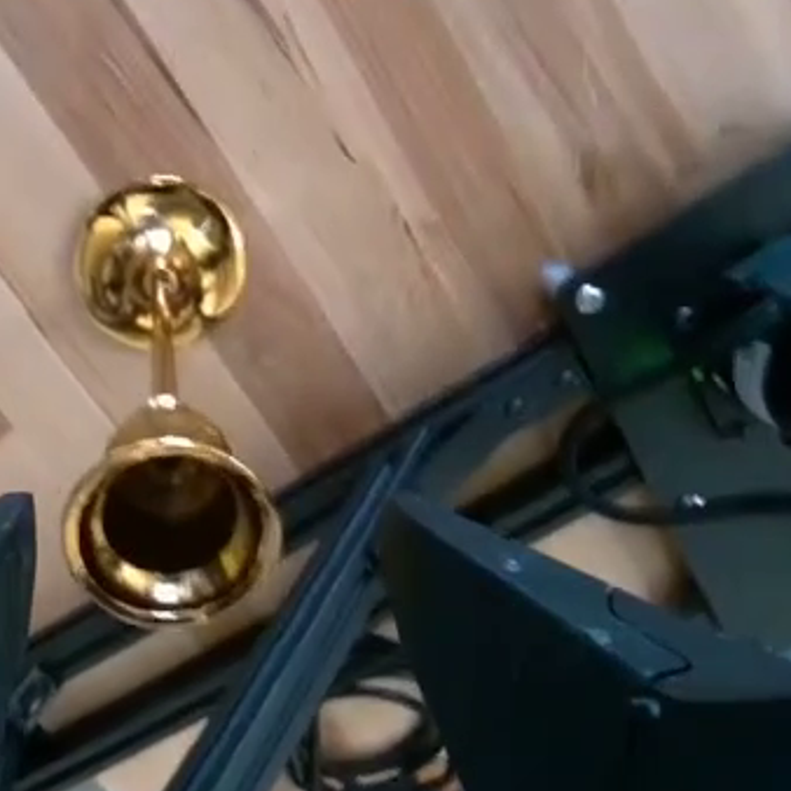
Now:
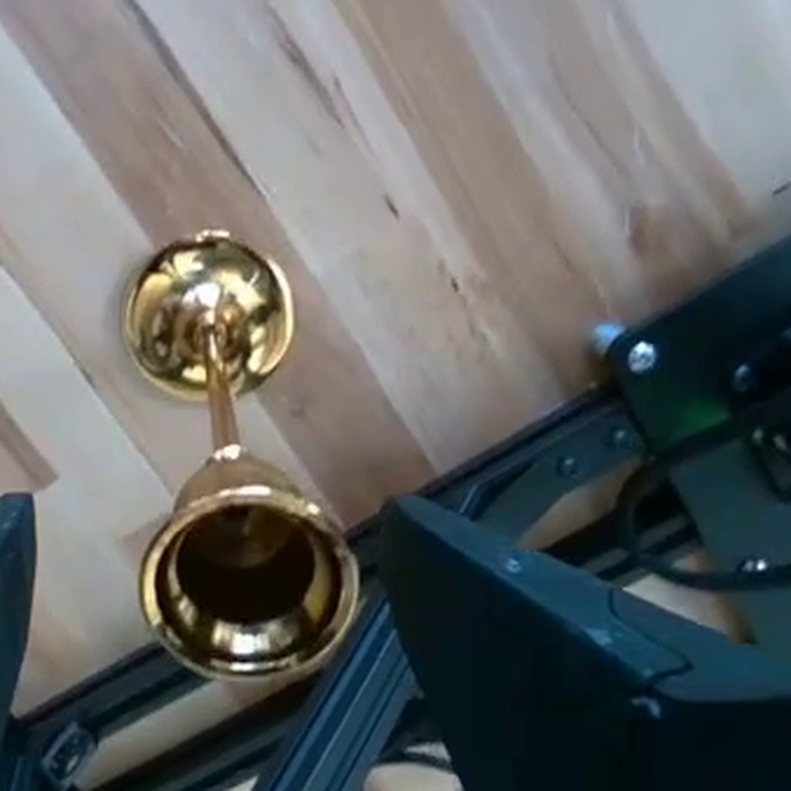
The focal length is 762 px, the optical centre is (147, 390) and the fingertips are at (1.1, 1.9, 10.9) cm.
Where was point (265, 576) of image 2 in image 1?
[191, 525]
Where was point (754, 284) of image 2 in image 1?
[700, 224]
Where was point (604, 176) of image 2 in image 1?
[557, 117]
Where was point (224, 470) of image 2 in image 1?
[154, 419]
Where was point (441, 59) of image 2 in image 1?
out of view
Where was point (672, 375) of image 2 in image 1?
[619, 316]
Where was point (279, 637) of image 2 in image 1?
[202, 586]
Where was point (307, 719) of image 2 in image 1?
[253, 668]
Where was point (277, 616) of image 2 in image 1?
[200, 565]
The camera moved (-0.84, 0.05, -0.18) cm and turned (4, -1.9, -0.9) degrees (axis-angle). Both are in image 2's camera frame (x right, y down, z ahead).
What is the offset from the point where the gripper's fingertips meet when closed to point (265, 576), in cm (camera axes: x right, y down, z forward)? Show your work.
Same point in image 1: (191, 525)
Lens distortion: small
With the camera's turn undone = (191, 525) rotated by (-4, 1.9, 0.9) degrees = (215, 582)
Shift in x = 215 − 265 = -50 px
Pixels from centre = 215 − 147 = 68 px
Depth = (focal length × move right − pixels from centre × move ahead) / shift = (762 × (-0.84) − 68 × (-0.18)) / (-50) = (-640.08 − (-12.24)) / (-50) = -627.84 / (-50) = 12.6 cm
Right of the camera = (x − centre x) × depth / focal length = (265 − 147) × 12.6 / 762 = 2.0 cm
Down from the camera = (y − centre y) × depth / focal length = (576 − 390) × 12.6 / 762 = 3.1 cm
From the fingertips = (right, down, depth) − fingertips = (2.0, 3.1, 12.6) − (1.1, 1.9, 10.9) = (0.9, 1.2, 1.7) cm
Would closing now pinch that exact spot? maybe
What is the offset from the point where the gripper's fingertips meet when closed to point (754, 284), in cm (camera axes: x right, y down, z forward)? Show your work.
Same point in image 1: (700, 224)
Lens distortion: small
With the camera's turn undone = (700, 224) rotated by (-4, 1.9, 0.9) degrees = (734, 285)
Shift in x = 734 − 754 = -20 px
Pixels from centre = 734 − 147 = 587 px
Depth = (focal length × move right − pixels from centre × move ahead) / shift = (762 × (-0.84) − 587 × (-0.18)) / (-20) = (-640.08 − (-105.66)) / (-20) = -534.42 / (-20) = 26.7 cm
Right of the camera ≈ 21.6 cm
Down from the camera ≈ -3.8 cm
From the fingertips = (right, down, depth) − fingertips = (21.6, -3.8, 26.7) − (1.1, 1.9, 10.9) = (20.5, -5.7, 15.8) cm
Would closing now pinch that exact spot? no
